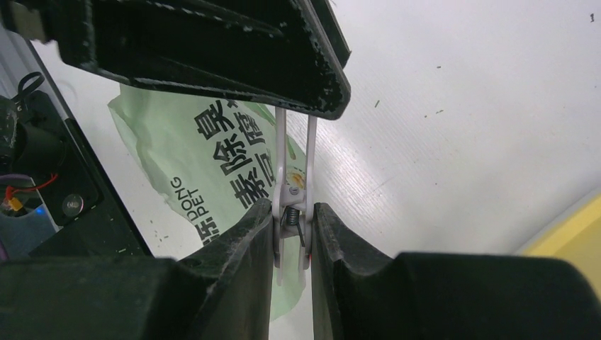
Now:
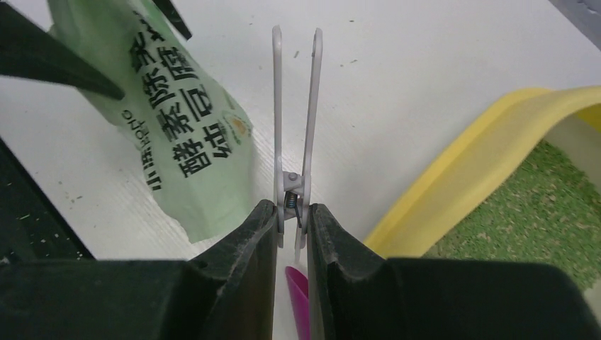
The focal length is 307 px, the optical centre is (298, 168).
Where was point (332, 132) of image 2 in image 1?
[412, 188]
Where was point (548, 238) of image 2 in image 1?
out of view
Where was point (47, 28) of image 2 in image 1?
hidden
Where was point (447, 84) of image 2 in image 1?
[553, 139]
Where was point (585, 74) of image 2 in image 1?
out of view
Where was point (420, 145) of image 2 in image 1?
[515, 209]
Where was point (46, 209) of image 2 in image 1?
[139, 245]
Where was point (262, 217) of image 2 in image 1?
on the gripper
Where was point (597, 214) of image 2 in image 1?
out of view
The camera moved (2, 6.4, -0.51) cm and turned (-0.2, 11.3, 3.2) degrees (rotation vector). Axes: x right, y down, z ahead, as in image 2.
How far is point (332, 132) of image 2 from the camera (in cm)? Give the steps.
In image 1: (412, 188)
Lens distortion: small
Without the rotation = (412, 188) rotated by (0.2, -11.3, -3.2) degrees = (348, 182)
Shift in y = 182 - 132 = 50 px
Pixels from centre = 182 - 168 = 14 px
Depth = (focal length * move down - pixels from centre * move ahead) / shift = (307 * 6.4 - 14 * (-0.51)) / 50 = (1964.8 - (-7.14)) / 50 = 1971.94 / 50 = 39.4 cm
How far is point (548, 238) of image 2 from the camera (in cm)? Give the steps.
In image 1: out of view, so can't triangulate
Depth by eye ~ 36.5 cm
